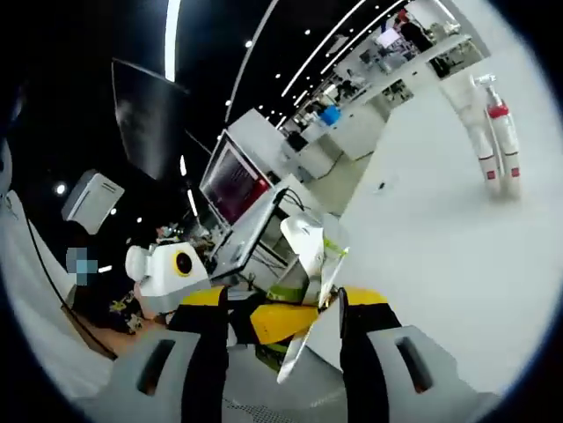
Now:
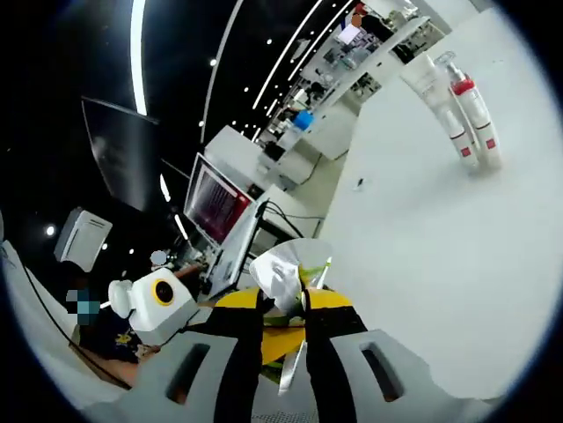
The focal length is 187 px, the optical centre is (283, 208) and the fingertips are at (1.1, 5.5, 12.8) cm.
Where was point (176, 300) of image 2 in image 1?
[193, 272]
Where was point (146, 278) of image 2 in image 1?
[167, 248]
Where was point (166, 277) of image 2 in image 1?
[187, 249]
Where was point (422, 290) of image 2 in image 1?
[430, 301]
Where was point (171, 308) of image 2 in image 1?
[187, 280]
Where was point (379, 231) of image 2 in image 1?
[395, 236]
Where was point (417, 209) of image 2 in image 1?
[436, 221]
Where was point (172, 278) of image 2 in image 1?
[192, 251]
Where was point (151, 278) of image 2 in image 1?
[172, 249]
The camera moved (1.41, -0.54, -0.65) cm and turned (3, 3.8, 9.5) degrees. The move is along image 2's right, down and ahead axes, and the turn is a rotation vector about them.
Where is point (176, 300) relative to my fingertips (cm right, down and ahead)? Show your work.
In image 1: (193, 272)
Lens distortion: significant, but it mostly cancels in the depth
Corrected for the turn = (193, 272) rotated by (-3, -3.8, -9.5) degrees = (189, 301)
Parallax in x = 189 - 176 = 13 px
Pixels from centre = 189 - 283 = -94 px
Depth = (focal length × move right - pixels from centre × move ahead) / parallax = (187 × 1.41 - (-94) × (-0.65)) / 13 = (263.67 - 61.1) / 13 = 202.57 / 13 = 15.6 cm
Right of the camera ≈ -11.3 cm
Down from the camera ≈ 9.7 cm
From the fingertips = (right, down, depth) - fingertips = (-11.3, 9.7, 15.6) - (1.1, 5.5, 12.8) = (-12.4, 4.2, 2.8) cm
Is that point where the fingertips would close? no
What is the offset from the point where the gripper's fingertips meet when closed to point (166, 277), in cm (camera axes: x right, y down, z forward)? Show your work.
In image 1: (187, 249)
Lens distortion: significant, but it mostly cancels in the depth
Corrected for the turn = (187, 249) rotated by (-3, -3.8, -9.5) degrees = (179, 278)
Parallax in x = 179 - 166 = 13 px
Pixels from centre = 179 - 283 = -104 px
Depth = (focal length × move right - pixels from centre × move ahead) / parallax = (187 × 1.41 - (-104) × (-0.65)) / 13 = (263.67 - 67.6) / 13 = 196.07 / 13 = 15.1 cm
Right of the camera ≈ -11.7 cm
Down from the camera ≈ 6.9 cm
From the fingertips = (right, down, depth) - fingertips = (-11.7, 6.9, 15.1) - (1.1, 5.5, 12.8) = (-12.8, 1.4, 2.3) cm
Is that point where the fingertips would close? no
